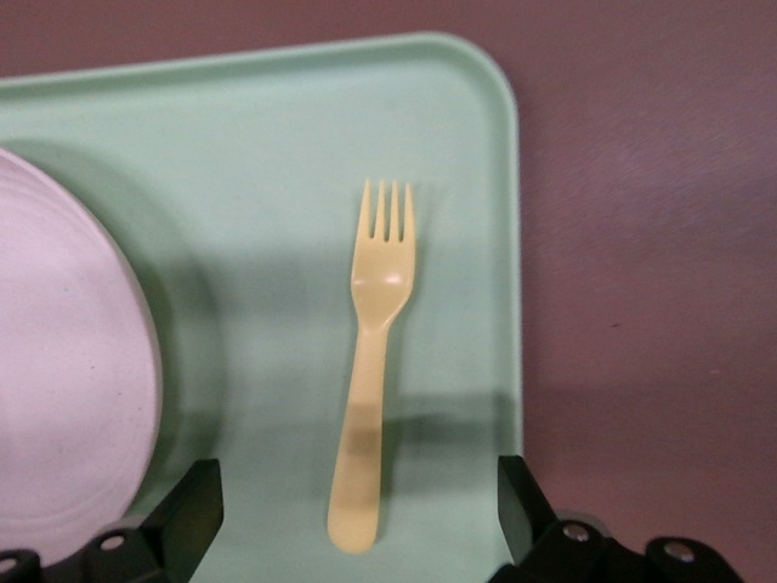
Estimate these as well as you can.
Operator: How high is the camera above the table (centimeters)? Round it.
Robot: around 19 centimeters
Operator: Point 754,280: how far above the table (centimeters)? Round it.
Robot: around 0 centimeters
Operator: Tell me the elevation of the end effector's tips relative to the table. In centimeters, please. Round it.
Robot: around 4 centimeters
